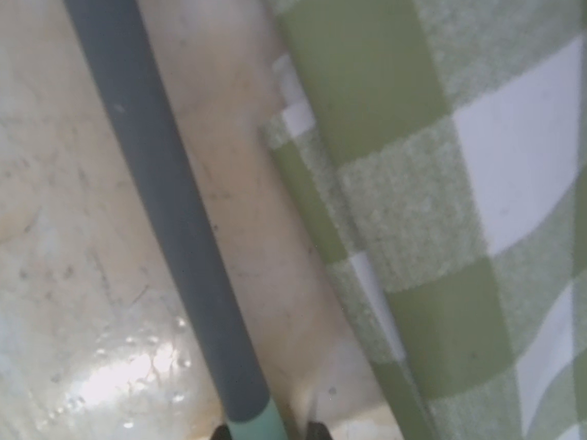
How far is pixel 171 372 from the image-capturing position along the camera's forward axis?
8.3cm

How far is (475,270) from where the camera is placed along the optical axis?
0.221 ft

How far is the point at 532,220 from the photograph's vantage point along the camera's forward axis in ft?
0.22

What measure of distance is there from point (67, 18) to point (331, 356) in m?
0.09

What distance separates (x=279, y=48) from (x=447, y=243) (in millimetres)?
46

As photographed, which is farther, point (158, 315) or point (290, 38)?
point (158, 315)

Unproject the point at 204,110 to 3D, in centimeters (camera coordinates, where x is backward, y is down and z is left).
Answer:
(-6.6, -1.9, 1.7)

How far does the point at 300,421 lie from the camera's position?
0.09m

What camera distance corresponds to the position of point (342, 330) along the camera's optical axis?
0.09 metres

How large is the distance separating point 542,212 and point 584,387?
2.20 inches

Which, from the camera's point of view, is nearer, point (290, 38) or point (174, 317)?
point (290, 38)

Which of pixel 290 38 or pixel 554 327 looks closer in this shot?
pixel 290 38

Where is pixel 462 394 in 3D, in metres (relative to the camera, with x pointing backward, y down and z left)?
(-0.073, 0.034, -0.035)

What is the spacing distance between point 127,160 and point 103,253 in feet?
0.07

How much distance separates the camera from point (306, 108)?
2.60 inches

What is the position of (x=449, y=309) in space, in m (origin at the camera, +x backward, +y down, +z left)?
(-0.069, 0.017, -0.030)

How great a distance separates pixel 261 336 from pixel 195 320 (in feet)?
0.06

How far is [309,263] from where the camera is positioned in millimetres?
79

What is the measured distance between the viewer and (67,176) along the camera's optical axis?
0.220ft

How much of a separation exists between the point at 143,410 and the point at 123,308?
0.094 ft

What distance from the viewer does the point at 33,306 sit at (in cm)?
7.4
